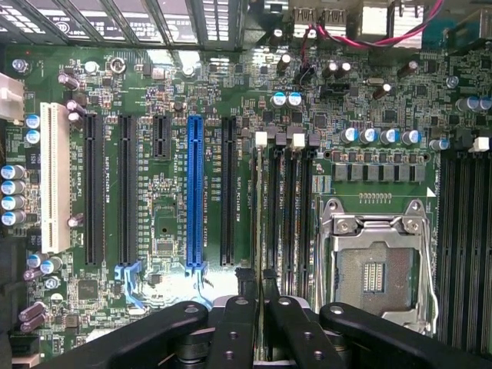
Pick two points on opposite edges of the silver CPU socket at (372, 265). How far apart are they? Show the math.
True size ~ 7.7 cm
Opposite edges: (315, 264), (429, 266)
Apparent size = sqrt((429 - 315)**2 + (266 - 264)**2) = 114 px
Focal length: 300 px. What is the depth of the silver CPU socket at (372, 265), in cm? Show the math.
Distance = focal length * true size / apparent size = 300 * 7.7 / 114 = 20.3 cm
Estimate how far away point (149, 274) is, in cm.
19.0
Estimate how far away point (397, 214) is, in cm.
19.8
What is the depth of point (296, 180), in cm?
19.2
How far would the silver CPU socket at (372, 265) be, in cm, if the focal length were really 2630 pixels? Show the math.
Distance = focal length * true size / apparent size = 2630 * 7.7 / 114 = 177.6 cm
